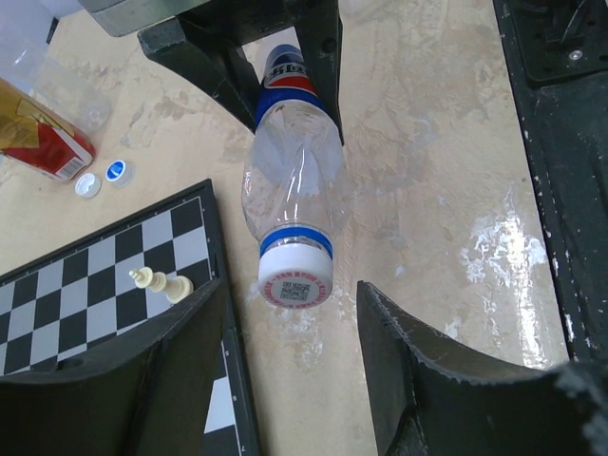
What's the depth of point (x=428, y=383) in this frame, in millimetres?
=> 63 mm
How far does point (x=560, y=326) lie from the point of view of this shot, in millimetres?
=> 252 mm
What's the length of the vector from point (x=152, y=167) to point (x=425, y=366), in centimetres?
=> 44.3 cm
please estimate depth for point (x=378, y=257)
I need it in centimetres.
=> 31.3 cm
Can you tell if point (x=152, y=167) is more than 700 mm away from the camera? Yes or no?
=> no
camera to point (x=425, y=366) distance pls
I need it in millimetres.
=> 70 mm
